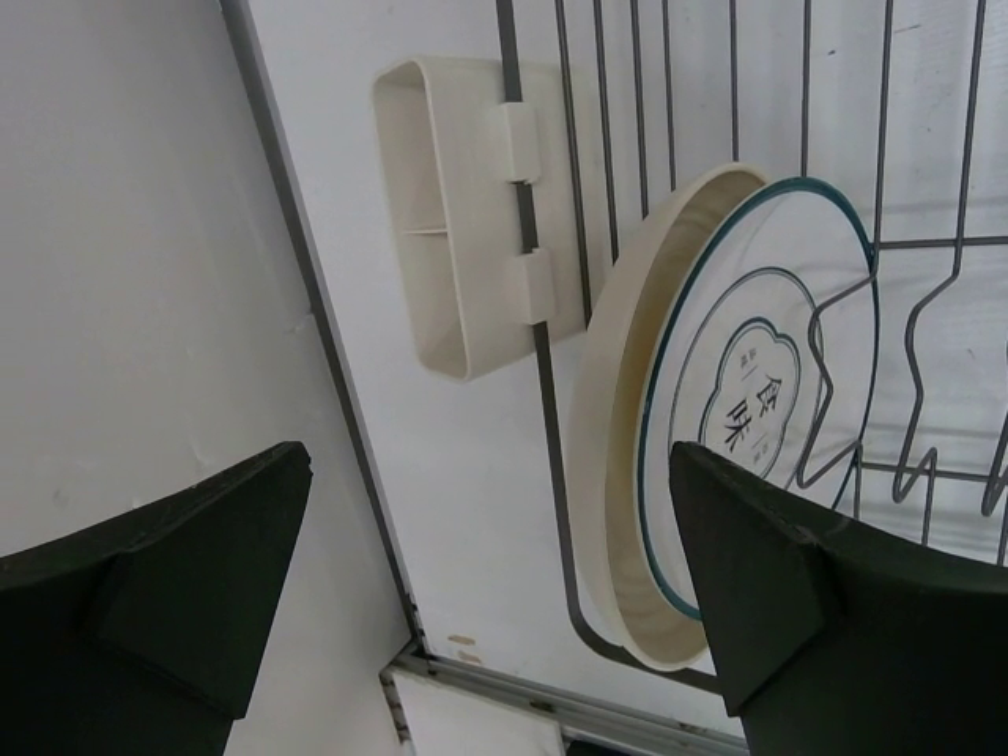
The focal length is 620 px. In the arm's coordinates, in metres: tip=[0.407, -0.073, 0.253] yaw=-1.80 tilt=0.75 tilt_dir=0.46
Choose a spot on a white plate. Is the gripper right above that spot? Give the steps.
White plate: at (733, 378)
Going straight down, the gripper lands at: (568, 396)
Error right in the picture ≈ 0.032 m
Error up in the picture ≈ -0.014 m (as if seen from straight overhead; perspective puts the point's pixel above the landing spot)
Picture right, in the arm's axes = (cos(yaw), sin(yaw)) = (cos(-1.80), sin(-1.80)) = (-0.227, -0.974)
Picture up, in the arm's axes = (-sin(yaw), cos(yaw)) = (0.974, -0.227)
Move = error right * picture right + error up * picture up = 0.032 * (-0.227, -0.974) + (-0.014) * (0.974, -0.227) = (-0.021, -0.028) m
New position = tip + move = (0.407, -0.073) + (-0.021, -0.028) = (0.386, -0.101) m
Distance to move = sqrt((-0.021)^2 + (-0.028)^2) = 0.035 m
Lined up (within 0.02 m)? 0.035 >= 0.02, so no
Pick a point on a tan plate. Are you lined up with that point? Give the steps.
Tan plate: at (641, 621)
Going straight down, the gripper lands at: (568, 396)
Error right in the picture ≈ 0.024 m
Error up in the picture ≈ -0.082 m
Picture right, in the arm's axes = (cos(yaw), sin(yaw)) = (cos(-1.80), sin(-1.80)) = (-0.227, -0.974)
Picture up, in the arm's axes = (-sin(yaw), cos(yaw)) = (0.974, -0.227)
Move = error right * picture right + error up * picture up = 0.024 * (-0.227, -0.974) + (-0.082) * (0.974, -0.227) = (-0.085, -0.005) m
New position = tip + move = (0.407, -0.073) + (-0.085, -0.005) = (0.322, -0.078) m
Distance to move = sqrt((-0.085)^2 + (-0.005)^2) = 0.085 m
Lined up (within 0.02 m)? 0.085 >= 0.02, so no
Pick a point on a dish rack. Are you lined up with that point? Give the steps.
Dish rack: at (915, 476)
Going straight down, the gripper lands at: (568, 396)
Error right in the picture ≈ 0.110 m
Error up in the picture ≈ -0.083 m
Picture right, in the arm's axes = (cos(yaw), sin(yaw)) = (cos(-1.80), sin(-1.80)) = (-0.227, -0.974)
Picture up, in the arm's axes = (-sin(yaw), cos(yaw)) = (0.974, -0.227)
Move = error right * picture right + error up * picture up = 0.110 * (-0.227, -0.974) + (-0.083) * (0.974, -0.227) = (-0.106, -0.088) m
New position = tip + move = (0.407, -0.073) + (-0.106, -0.088) = (0.301, -0.161) m
Distance to move = sqrt((-0.106)^2 + (-0.088)^2) = 0.138 m
Lined up (within 0.02 m)? 0.138 >= 0.02, so no
